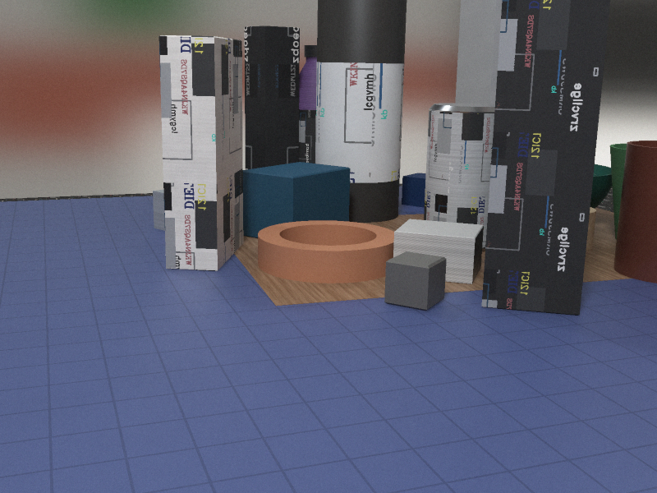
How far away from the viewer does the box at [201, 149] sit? 56.1 cm.
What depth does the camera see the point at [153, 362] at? 40.4 cm.
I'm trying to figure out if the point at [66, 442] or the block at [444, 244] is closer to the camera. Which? The point at [66, 442].
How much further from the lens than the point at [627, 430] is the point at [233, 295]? 18.5 cm.
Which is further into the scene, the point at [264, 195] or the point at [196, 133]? The point at [264, 195].
